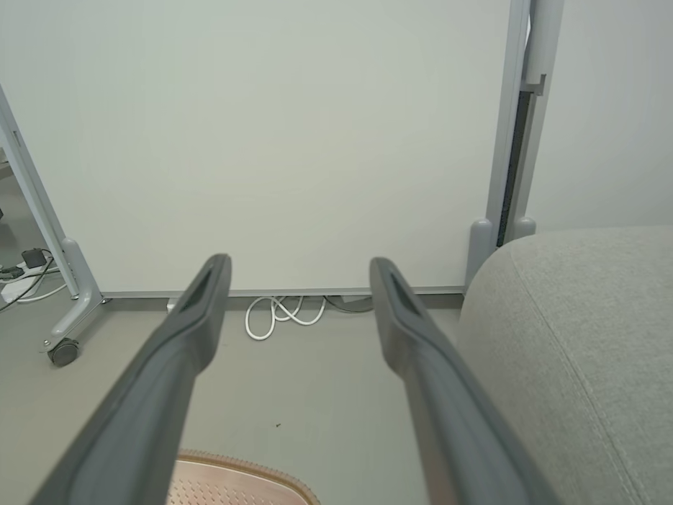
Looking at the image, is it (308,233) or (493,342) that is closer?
(493,342)

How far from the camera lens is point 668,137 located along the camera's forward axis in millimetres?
629

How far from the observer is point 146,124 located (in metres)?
0.664

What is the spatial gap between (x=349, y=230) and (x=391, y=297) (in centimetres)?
67.5

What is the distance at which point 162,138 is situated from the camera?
0.676 meters

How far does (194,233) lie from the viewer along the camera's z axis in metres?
0.784

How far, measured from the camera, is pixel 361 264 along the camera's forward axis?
2.619 ft

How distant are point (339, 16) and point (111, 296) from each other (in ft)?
2.820

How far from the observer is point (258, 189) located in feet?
2.370

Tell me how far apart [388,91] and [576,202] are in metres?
0.419

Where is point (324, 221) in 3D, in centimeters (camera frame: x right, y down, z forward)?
(-2.7, -6.5, 75.1)

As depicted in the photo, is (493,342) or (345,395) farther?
(345,395)

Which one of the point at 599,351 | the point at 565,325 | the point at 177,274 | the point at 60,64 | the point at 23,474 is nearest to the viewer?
the point at 599,351

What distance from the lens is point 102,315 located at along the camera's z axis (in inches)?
36.38

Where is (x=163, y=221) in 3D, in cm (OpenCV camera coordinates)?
(-39.8, -7.0, 77.2)

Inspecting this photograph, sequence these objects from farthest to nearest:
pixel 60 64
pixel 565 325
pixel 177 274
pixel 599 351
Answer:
pixel 177 274, pixel 60 64, pixel 565 325, pixel 599 351

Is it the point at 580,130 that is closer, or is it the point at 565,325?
the point at 565,325

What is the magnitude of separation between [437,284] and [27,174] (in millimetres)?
970

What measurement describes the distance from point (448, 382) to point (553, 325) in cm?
31.4

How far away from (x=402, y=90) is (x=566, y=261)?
38.9 cm

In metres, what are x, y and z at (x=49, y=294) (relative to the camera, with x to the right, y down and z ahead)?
(-0.920, 0.135, 1.035)

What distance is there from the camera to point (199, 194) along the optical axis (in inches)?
28.90

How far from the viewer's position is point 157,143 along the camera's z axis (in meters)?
0.682
